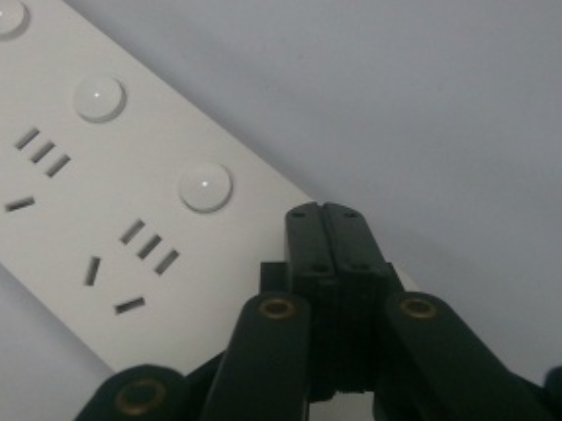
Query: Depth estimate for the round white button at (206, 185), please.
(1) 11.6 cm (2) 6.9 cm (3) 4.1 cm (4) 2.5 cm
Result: (1) 11.6 cm
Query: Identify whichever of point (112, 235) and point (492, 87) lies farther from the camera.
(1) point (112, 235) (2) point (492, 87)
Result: (2) point (492, 87)
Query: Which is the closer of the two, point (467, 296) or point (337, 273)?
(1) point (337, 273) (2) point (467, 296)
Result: (1) point (337, 273)
